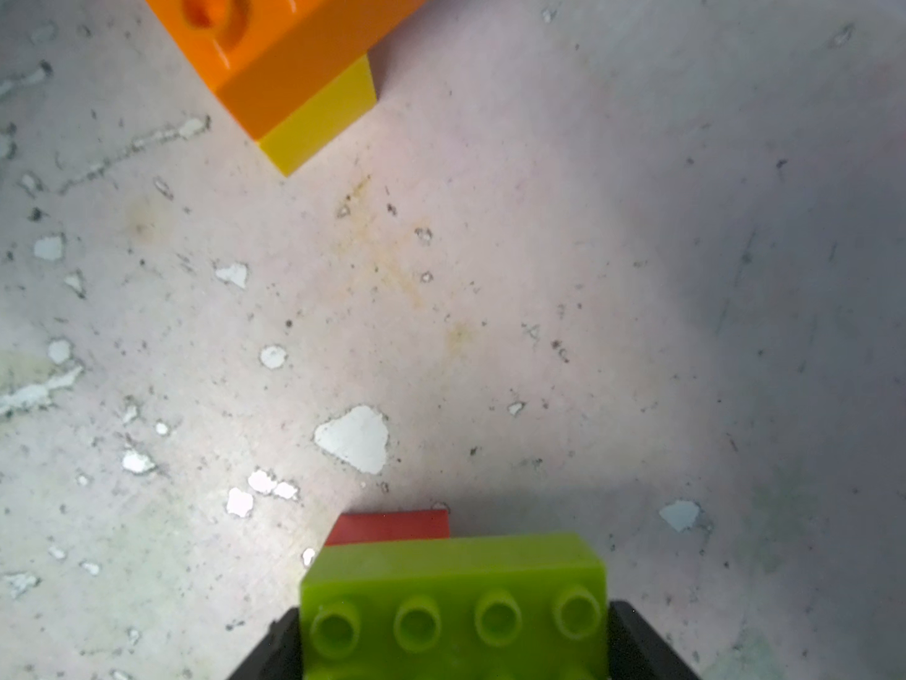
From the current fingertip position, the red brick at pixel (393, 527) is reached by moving 1.6 cm to the left, 0.2 cm up and 2.5 cm forward.
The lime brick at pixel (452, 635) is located 1.0 cm from the end effector's fingertips.
